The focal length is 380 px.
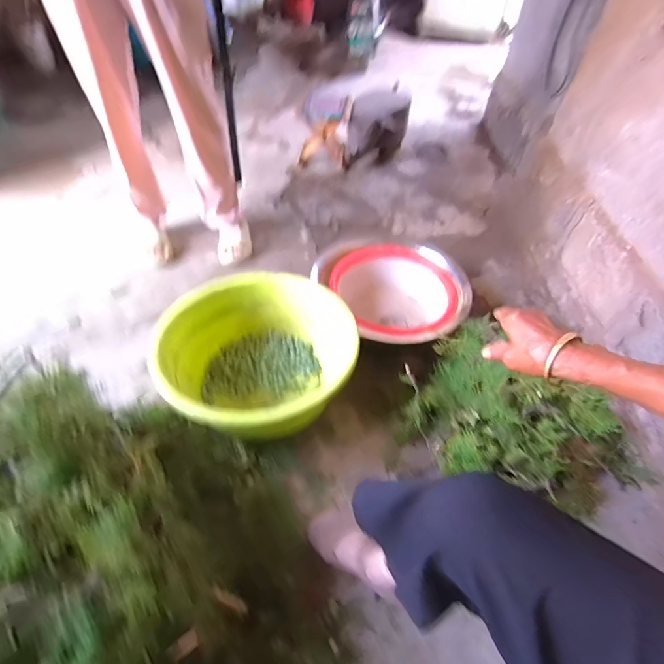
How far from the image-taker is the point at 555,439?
2.733 ft

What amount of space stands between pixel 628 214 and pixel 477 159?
0.907 metres

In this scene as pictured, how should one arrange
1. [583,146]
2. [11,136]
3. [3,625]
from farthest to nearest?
[11,136], [583,146], [3,625]

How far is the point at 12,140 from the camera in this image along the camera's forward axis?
1.668 m

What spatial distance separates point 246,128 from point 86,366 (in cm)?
162.2

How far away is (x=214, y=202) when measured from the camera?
1272 mm

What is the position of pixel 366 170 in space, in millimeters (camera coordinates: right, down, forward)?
(161, -736, 1727)

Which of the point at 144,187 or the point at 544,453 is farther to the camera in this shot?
the point at 144,187

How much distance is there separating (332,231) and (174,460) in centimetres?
100.4

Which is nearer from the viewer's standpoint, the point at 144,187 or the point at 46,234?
the point at 144,187

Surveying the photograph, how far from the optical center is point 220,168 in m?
1.190

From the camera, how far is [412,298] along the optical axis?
1.180 m

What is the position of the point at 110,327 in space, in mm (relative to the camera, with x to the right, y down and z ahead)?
(-640, -12, 1101)

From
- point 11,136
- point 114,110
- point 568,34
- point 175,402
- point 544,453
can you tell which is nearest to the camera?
point 175,402

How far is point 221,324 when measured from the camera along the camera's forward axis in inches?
40.11

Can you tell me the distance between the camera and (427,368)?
39.30 inches

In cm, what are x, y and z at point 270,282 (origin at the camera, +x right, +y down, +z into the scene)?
(-17.3, -14.0, 106.5)

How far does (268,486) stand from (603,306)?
3.380 ft

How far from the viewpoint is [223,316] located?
3.347 ft

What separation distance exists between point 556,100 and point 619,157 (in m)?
0.714

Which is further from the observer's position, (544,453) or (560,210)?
(560,210)

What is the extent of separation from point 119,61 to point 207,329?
70.1 cm

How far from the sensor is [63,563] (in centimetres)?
50.9
